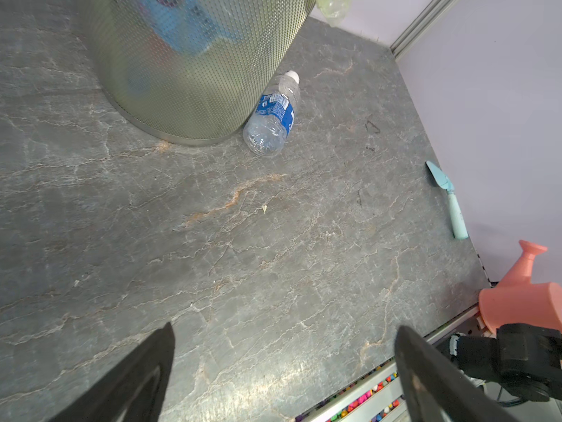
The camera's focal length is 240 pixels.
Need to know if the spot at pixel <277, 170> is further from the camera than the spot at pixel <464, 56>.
no

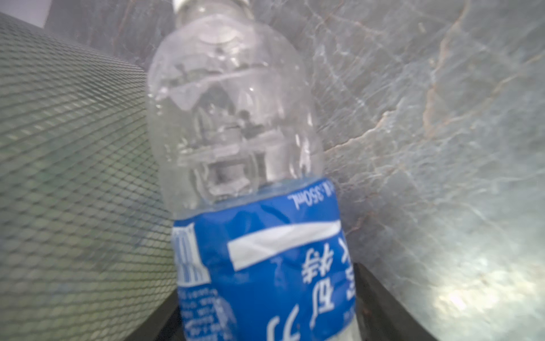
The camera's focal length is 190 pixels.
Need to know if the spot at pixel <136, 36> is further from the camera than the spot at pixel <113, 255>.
yes

